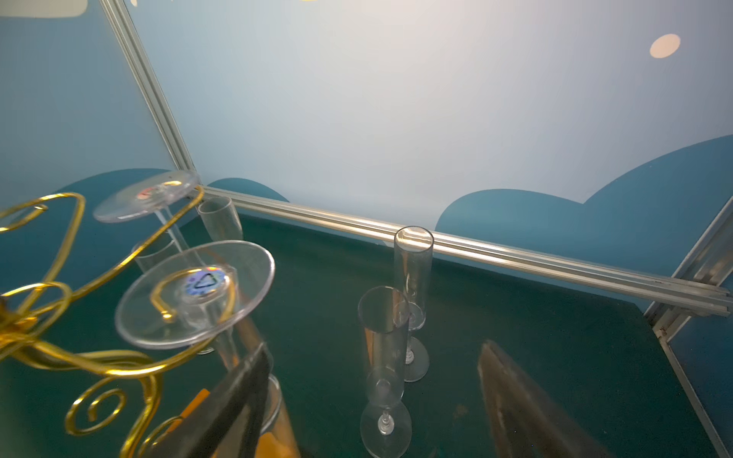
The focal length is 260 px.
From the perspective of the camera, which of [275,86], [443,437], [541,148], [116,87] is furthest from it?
[116,87]

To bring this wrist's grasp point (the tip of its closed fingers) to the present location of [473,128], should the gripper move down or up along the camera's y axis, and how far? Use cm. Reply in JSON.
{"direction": "up", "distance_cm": 18.5}

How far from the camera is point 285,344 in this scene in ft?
1.508

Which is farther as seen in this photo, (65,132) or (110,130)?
(110,130)

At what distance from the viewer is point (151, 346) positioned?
0.361ft

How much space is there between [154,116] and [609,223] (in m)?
1.095

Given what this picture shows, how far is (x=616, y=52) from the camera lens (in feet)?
1.126

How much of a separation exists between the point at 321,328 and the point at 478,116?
1.494 feet

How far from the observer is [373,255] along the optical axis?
2.068ft

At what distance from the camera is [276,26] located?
49.8cm

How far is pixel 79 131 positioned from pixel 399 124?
0.740 meters

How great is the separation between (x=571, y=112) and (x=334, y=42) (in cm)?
41.0

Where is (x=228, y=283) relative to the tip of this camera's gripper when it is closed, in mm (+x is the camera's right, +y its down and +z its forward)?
(-75, -13, 45)

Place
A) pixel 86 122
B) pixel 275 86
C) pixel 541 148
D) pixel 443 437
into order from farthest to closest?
pixel 86 122 > pixel 275 86 > pixel 541 148 > pixel 443 437

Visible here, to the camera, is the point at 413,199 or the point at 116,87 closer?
the point at 413,199

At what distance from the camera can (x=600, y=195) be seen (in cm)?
43.4

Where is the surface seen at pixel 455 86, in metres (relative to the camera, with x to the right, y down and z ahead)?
(0.146, -0.194, 0.435)

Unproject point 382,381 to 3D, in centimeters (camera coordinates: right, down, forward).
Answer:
(1.4, 16.1, 25.7)

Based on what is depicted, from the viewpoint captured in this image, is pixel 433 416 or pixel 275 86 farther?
pixel 275 86

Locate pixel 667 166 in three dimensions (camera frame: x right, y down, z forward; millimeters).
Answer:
(445, -57, 382)

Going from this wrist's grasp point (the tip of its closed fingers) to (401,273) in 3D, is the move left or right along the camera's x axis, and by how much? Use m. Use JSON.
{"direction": "right", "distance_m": 0.041}

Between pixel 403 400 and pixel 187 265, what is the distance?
36.3cm

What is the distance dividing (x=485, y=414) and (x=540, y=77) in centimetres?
46.4

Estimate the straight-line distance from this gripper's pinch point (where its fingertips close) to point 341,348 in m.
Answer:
0.398

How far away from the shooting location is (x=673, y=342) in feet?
1.451

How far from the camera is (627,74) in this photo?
350 mm

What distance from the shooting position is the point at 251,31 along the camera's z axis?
0.520 m
